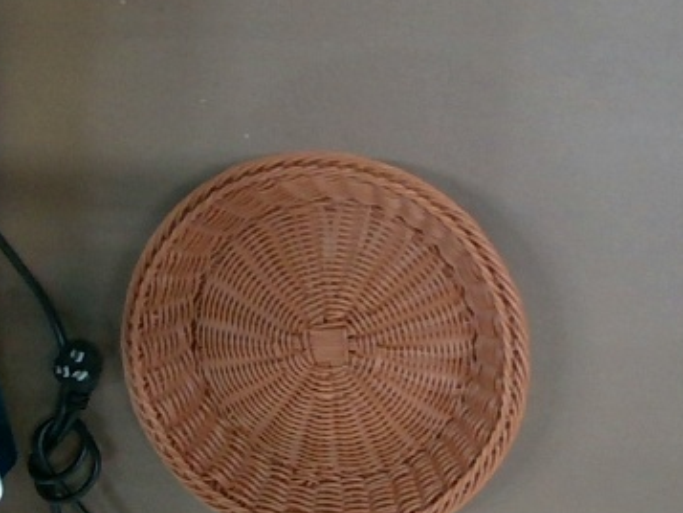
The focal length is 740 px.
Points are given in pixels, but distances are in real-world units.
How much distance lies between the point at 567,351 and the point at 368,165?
0.207 meters

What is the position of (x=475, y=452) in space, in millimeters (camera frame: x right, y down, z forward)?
(96, 140, 528)

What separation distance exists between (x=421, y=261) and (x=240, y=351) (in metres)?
0.161

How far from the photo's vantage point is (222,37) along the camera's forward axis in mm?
555

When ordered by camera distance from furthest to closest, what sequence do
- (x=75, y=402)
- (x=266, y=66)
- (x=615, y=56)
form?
(x=75, y=402) > (x=266, y=66) > (x=615, y=56)

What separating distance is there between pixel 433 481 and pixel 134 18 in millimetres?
413

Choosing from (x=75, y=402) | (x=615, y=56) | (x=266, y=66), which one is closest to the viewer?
(x=615, y=56)

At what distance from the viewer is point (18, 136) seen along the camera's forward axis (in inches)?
23.56

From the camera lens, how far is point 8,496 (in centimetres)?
65.9

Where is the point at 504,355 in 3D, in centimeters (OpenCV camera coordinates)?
(11.2, 6.8, 50.7)

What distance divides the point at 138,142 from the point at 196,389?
0.198 m

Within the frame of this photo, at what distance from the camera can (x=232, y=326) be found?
1.915 feet

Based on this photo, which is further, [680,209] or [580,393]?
[580,393]

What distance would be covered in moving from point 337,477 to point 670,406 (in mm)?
259

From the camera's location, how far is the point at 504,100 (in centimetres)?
52.6

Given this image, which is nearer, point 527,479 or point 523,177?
point 523,177

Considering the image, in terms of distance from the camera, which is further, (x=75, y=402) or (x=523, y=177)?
(x=75, y=402)

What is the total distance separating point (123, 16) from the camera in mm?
566

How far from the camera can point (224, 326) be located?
58.5 cm

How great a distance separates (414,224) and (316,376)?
0.143 m

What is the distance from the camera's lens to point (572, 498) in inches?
22.36

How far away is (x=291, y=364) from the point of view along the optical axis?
0.580 metres

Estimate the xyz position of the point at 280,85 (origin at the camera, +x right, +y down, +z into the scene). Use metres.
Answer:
(-0.045, -0.127, 0.553)
